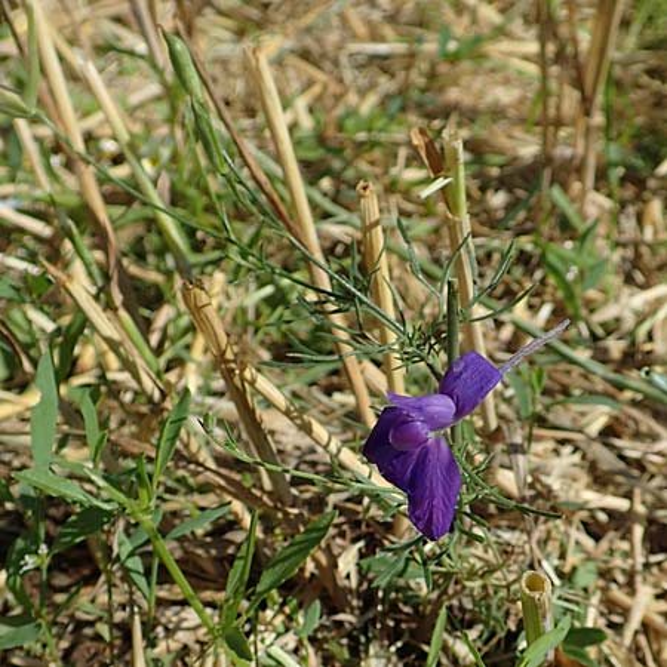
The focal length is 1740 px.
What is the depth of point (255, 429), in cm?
25.5
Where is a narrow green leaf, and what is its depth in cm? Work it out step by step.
Pixel: (239, 575)
Opposite edges: (224, 629), (255, 512)
Apparent size = √((255 − 224)² + (629 − 512)²) = 121 px
Physical size ≈ 1.7 cm
Depth = focal length × physical size / apparent size = 1740 × 1.7 / 121 = 24.4 cm
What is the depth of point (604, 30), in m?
0.325
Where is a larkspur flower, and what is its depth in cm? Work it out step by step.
Pixel: (426, 440)
Opposite edges: (408, 515), (565, 320)
Apparent size = √((565 − 408)² + (515 − 320)²) = 250 px
Physical size ≈ 3.0 cm
Depth = focal length × physical size / apparent size = 1740 × 3.0 / 250 = 20.9 cm
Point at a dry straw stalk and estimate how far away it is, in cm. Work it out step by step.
Pixel: (306, 223)
Opposite edges: (255, 51), (368, 424)
Apparent size = √((368 − 255)² + (424 − 51)²) = 390 px
Physical size ≈ 5.9 cm
Depth = focal length × physical size / apparent size = 1740 × 5.9 / 390 = 26.3 cm
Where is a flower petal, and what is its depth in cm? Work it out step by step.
Pixel: (433, 489)
Opposite edges: (430, 538), (436, 437)
Apparent size = √((436 − 430)² + (538 − 437)²) = 101 px
Physical size ≈ 1.2 cm
Depth = focal length × physical size / apparent size = 1740 × 1.2 / 101 = 20.7 cm
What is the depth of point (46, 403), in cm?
24.7
